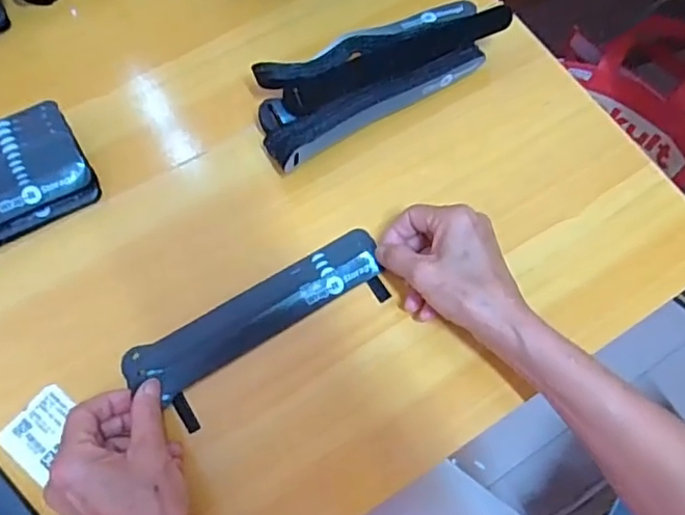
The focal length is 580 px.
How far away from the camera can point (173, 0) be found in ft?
1.775

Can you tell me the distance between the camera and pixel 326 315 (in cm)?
42.7

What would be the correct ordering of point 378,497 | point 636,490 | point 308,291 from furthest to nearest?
point 308,291
point 378,497
point 636,490

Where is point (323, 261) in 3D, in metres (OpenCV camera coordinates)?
(-0.014, 0.003, 0.436)

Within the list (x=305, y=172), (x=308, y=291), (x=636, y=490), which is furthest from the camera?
(x=305, y=172)

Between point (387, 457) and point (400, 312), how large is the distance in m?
0.102

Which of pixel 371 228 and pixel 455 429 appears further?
pixel 371 228

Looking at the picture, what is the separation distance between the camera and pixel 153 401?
1.250ft

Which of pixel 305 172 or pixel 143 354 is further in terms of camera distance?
pixel 305 172

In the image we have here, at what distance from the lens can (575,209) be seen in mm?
464

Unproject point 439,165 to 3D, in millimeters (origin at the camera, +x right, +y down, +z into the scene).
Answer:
(79, -75, 473)

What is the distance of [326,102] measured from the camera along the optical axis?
47.0 cm

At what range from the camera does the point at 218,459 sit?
15.52 inches

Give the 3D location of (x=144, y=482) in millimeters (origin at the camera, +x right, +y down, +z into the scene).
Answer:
(-114, 129, 335)

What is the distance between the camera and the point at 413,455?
0.386 m

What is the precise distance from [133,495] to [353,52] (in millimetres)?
356

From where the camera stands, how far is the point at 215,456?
395 mm

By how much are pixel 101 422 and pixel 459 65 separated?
382 millimetres

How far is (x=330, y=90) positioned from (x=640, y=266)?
27.8 centimetres

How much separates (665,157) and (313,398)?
633mm

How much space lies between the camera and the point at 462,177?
468mm

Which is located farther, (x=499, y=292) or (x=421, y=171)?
(x=421, y=171)

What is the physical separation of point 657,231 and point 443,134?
0.185 metres
